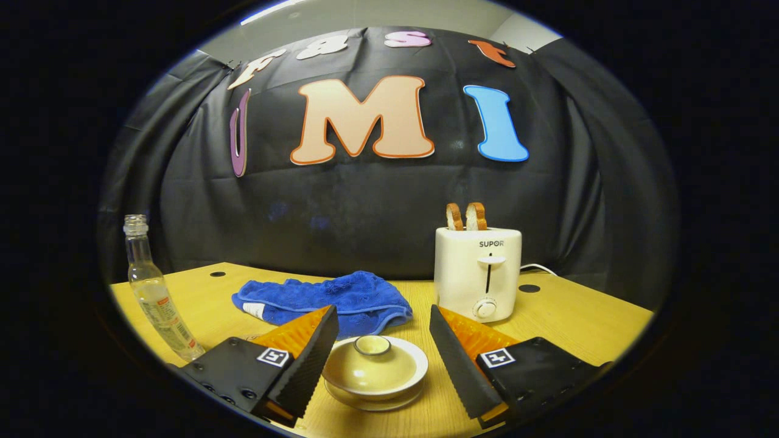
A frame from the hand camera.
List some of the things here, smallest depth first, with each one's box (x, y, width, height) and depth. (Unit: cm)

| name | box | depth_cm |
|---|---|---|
| white toaster | [434, 228, 88, 94] | 24.6 |
| blue towel | [231, 271, 182, 68] | 28.8 |
| bread slice | [446, 203, 18, 28] | 33.5 |
| bread slice | [466, 203, 21, 28] | 34.2 |
| blue letter I | [463, 85, 66, 77] | 42.8 |
| orange letter M | [290, 75, 145, 90] | 43.1 |
| purple letter U | [229, 88, 22, 90] | 44.2 |

